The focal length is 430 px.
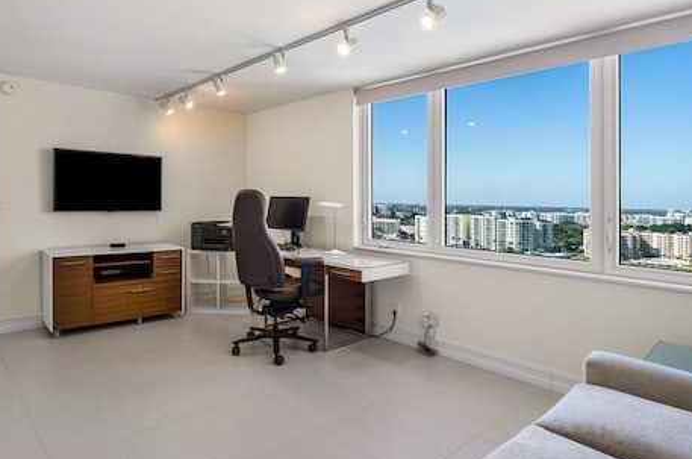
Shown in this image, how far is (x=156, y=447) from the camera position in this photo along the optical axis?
7.18 feet

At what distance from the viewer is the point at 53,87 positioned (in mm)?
3871

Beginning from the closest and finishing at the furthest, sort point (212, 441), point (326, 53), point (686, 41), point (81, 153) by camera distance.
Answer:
point (212, 441), point (686, 41), point (326, 53), point (81, 153)

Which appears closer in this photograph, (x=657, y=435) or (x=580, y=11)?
(x=657, y=435)

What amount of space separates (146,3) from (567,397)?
2.91 meters

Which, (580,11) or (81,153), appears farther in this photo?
(81,153)

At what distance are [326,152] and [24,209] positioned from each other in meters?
2.99

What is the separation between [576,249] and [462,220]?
34.6 inches

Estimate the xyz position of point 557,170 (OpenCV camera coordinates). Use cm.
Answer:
(150, -43, 328)

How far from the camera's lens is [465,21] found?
2.73 meters

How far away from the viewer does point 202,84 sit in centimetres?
396

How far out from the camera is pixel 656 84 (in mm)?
2862

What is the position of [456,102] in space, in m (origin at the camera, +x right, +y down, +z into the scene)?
(0.92, -1.09, 3.77)

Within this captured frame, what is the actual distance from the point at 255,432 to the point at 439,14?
2448 mm

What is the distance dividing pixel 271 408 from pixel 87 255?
241 centimetres

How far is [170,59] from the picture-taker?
10.9 ft

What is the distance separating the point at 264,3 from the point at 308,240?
111 inches

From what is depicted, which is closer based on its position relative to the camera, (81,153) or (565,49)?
(565,49)

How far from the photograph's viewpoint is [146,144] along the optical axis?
15.1 ft

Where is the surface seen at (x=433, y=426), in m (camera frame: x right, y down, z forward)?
(0.48, 1.10, 2.57)

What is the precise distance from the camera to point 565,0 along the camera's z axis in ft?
8.12

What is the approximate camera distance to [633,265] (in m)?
2.99

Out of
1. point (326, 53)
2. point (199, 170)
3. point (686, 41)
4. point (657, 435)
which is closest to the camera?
point (657, 435)
